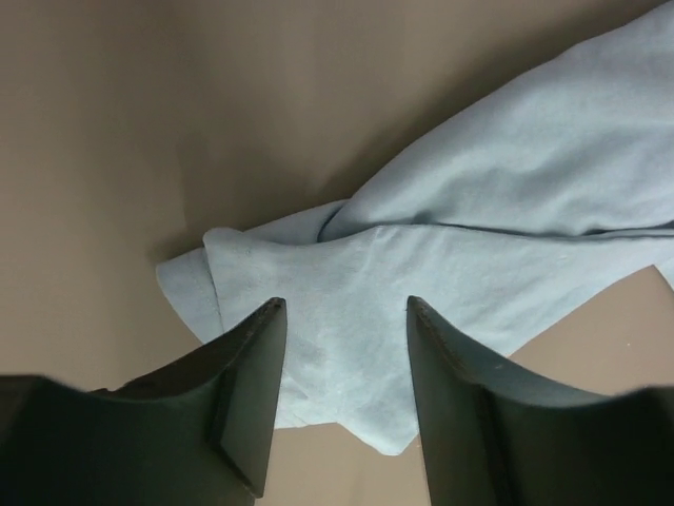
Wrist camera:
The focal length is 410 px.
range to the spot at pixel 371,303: 20.7 cm.
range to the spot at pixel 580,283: 22.5 cm.
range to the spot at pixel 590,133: 18.2 cm.
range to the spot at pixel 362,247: 18.9 cm.
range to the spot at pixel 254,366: 9.8 cm.
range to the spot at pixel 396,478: 33.5 cm.
